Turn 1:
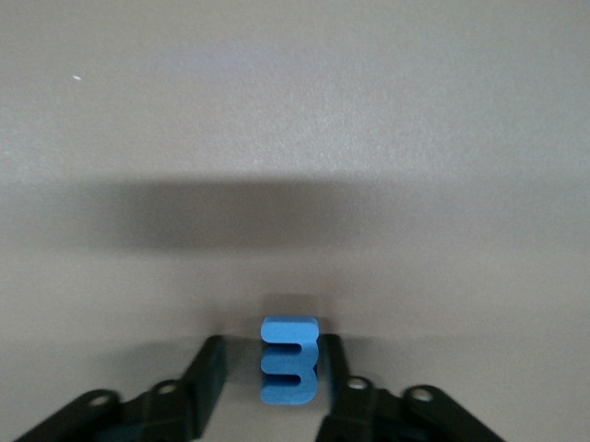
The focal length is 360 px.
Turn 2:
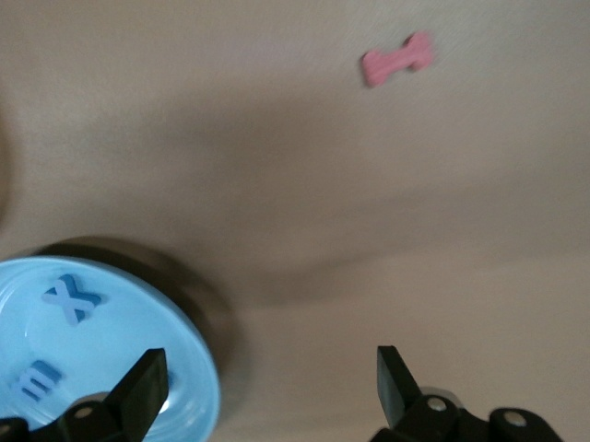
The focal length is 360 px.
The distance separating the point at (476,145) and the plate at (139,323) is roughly 245 millimetres.
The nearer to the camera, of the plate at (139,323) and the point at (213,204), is the point at (213,204).
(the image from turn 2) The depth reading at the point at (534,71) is 179 millimetres.
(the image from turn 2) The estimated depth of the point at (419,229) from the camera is 214 millimetres.
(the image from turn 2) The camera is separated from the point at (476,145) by 194 millimetres.
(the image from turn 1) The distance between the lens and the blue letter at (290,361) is 142 millimetres.
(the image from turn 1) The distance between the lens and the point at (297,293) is 148 millimetres.
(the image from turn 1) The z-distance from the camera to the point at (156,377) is 151 millimetres.
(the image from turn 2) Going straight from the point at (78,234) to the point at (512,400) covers 327 millimetres.
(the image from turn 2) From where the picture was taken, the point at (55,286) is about 235 millimetres away.
